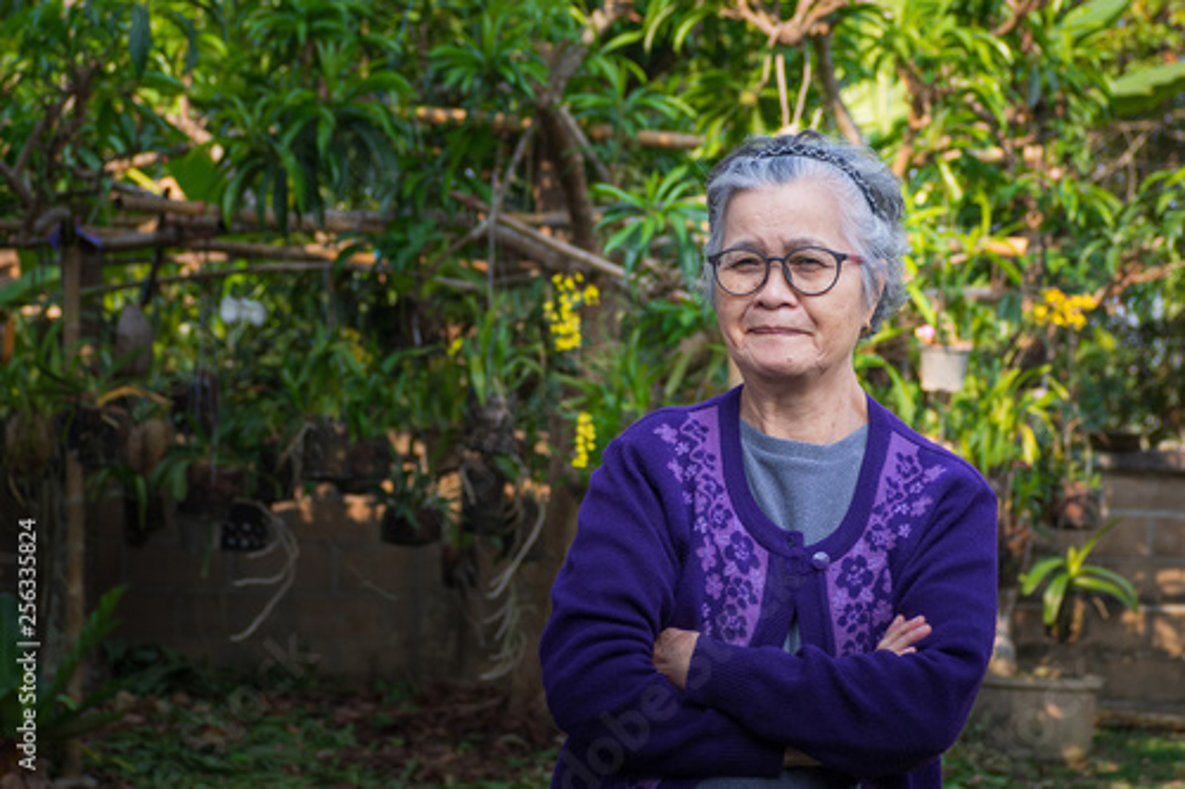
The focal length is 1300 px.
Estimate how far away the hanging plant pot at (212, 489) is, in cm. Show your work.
Endpoints: (186, 489), (244, 489)
Real size ≈ 16.6 cm
Apparent size = 244 − 186 = 58 px
Distance = focal length × real size / apparent size = 1300 × 16.6 / 58 = 372.1 cm
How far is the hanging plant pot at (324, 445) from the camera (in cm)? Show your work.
Endpoints: (323, 418), (323, 481)
Real size ≈ 17.6 cm
Apparent size = 481 − 418 = 63 px
Distance = focal length × real size / apparent size = 1300 × 17.6 / 63 = 363.2 cm
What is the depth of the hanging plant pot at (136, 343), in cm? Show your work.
Endpoints: (136, 303), (131, 376)
Real size ≈ 19.3 cm
Apparent size = √((136 − 131)² + (376 − 303)²) = 73 px
Distance = focal length × real size / apparent size = 1300 × 19.3 / 73 = 343.7 cm
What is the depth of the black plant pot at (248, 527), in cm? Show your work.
Endpoints: (245, 501), (245, 553)
Real size ≈ 16.5 cm
Apparent size = 553 − 501 = 52 px
Distance = focal length × real size / apparent size = 1300 × 16.5 / 52 = 412.5 cm
